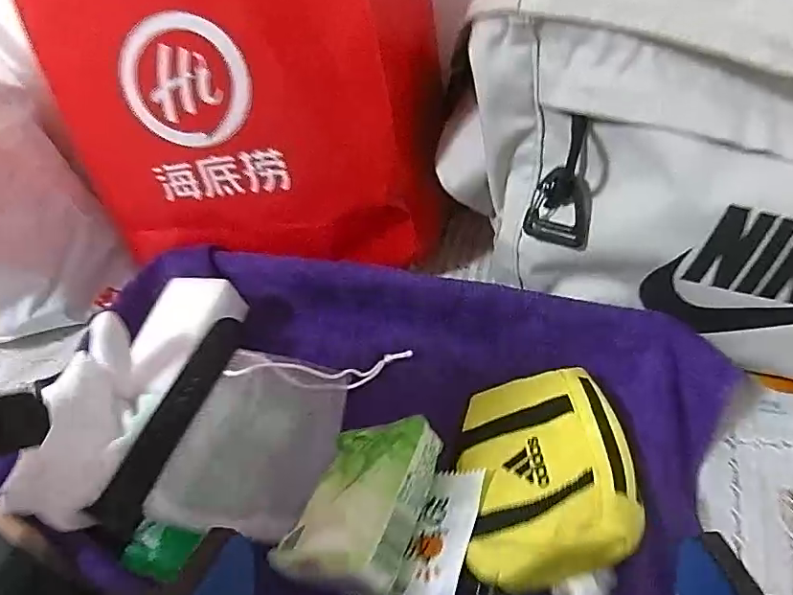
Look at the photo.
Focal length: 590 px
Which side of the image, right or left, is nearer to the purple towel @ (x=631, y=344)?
right
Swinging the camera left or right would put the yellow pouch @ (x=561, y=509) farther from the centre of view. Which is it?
left
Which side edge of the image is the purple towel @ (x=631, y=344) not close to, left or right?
left
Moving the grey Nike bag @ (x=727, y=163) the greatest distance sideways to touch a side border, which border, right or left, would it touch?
left
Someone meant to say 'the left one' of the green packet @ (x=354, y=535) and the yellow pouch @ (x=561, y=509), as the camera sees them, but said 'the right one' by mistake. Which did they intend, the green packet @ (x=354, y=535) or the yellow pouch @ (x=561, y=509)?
the green packet
